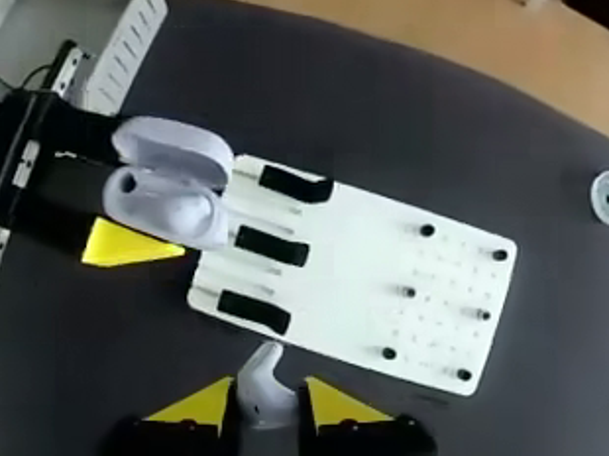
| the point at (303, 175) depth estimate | 15.7 inches |
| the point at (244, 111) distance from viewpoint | 16.5 inches |
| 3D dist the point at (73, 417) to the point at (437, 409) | 15.2 inches |
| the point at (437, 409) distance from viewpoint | 14.4 inches |
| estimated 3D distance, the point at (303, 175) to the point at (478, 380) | 10.5 inches |
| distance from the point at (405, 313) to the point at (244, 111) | 10.2 inches |
